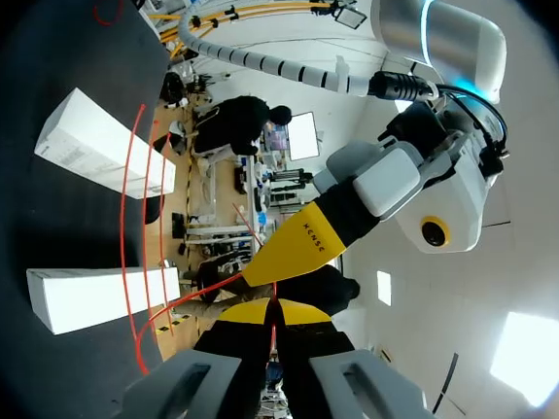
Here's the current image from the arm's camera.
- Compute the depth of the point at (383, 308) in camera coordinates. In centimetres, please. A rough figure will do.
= 310
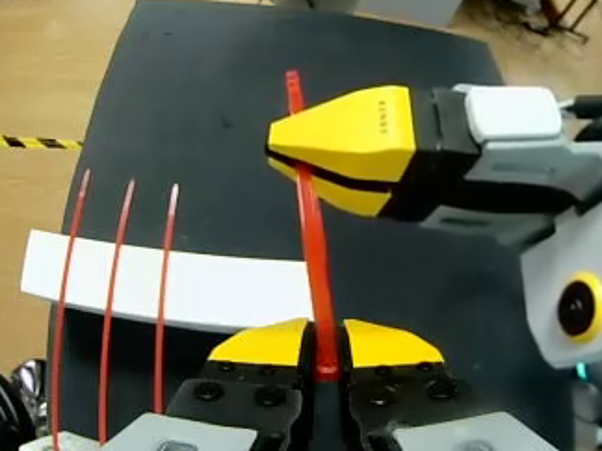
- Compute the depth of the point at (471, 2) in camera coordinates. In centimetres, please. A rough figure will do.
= 195
